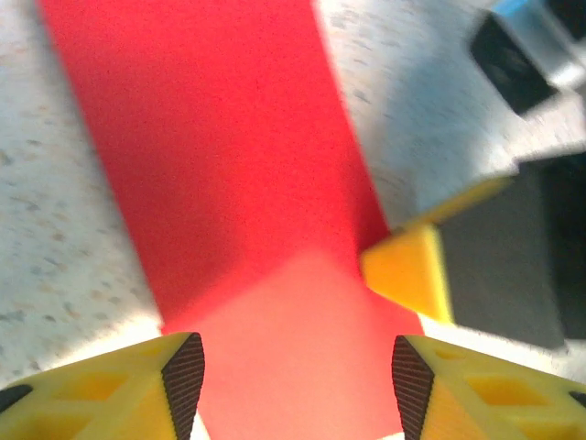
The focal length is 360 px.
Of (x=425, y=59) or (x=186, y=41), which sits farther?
(x=425, y=59)

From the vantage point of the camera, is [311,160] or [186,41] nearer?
[186,41]

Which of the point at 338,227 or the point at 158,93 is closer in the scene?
the point at 158,93

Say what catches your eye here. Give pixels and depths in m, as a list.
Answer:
- red paper (230, 165): 0.129 m

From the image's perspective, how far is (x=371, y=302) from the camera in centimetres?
16.5

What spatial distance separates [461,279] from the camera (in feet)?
0.382

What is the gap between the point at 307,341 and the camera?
5.87 inches

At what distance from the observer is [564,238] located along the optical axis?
0.361 ft

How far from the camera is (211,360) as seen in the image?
0.128 meters

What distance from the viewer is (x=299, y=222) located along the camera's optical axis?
0.474 feet

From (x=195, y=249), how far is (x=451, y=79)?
6.50 inches

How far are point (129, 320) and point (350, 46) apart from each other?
0.140 m

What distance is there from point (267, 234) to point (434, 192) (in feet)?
0.339

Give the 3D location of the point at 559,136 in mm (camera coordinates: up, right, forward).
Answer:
(63, 201, 265)

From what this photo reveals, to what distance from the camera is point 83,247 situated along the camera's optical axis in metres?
0.107

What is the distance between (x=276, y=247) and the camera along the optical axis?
0.140 meters

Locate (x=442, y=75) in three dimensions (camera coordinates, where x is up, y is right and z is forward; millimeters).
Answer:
(77, 80, 190)

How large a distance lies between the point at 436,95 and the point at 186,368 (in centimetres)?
17.6
